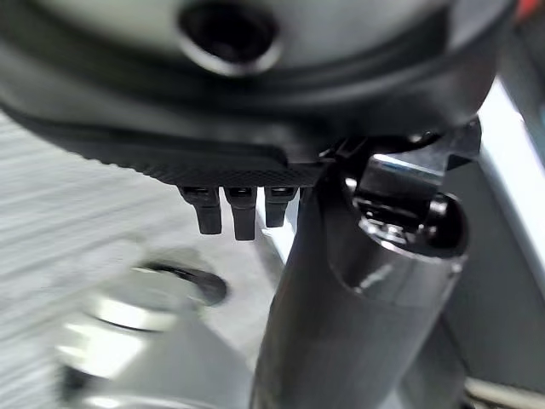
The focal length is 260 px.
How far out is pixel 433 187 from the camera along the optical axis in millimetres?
65

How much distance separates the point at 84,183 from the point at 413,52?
67.8 cm

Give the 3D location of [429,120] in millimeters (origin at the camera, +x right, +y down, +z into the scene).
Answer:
(33, -22, 59)

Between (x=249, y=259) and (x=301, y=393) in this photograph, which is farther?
(x=249, y=259)

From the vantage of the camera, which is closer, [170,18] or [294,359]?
[170,18]

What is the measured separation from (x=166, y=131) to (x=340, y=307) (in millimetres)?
65

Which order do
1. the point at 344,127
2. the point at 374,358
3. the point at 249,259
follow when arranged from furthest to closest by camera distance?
the point at 249,259 → the point at 374,358 → the point at 344,127

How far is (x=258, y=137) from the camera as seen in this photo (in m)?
0.063

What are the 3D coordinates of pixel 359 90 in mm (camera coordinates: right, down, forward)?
(15, -25, 53)

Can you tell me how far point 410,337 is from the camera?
3.05 inches

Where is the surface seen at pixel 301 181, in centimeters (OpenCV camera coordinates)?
(0.5, -1.1, 8.3)

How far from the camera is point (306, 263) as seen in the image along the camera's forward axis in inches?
3.14

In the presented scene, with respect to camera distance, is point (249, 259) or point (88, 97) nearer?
point (88, 97)

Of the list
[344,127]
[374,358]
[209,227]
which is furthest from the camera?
[209,227]

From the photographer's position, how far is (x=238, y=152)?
0.217 ft

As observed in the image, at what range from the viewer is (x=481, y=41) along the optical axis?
0.153 ft

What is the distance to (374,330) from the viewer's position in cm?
7.6

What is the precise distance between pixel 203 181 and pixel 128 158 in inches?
1.03

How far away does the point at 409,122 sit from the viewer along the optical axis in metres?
0.060

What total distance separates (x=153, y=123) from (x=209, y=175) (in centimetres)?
2.7

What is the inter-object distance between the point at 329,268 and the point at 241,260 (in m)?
0.588

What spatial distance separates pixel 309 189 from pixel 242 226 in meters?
0.092

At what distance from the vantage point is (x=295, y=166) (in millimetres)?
74
